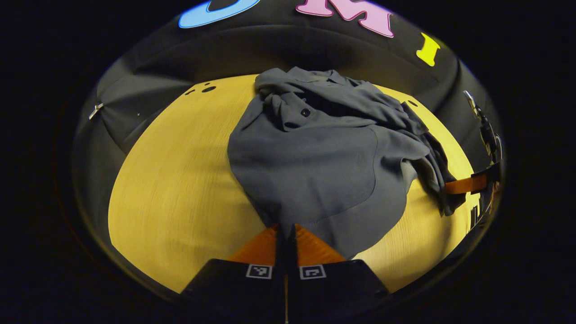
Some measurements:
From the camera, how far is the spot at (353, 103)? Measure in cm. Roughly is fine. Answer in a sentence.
The camera sees the spot at (353, 103) at a depth of 20 cm.
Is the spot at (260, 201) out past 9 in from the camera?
nope
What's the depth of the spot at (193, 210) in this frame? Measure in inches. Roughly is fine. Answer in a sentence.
In this image, the depth of the spot at (193, 210) is roughly 6 in.
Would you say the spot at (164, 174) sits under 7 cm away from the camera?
nope
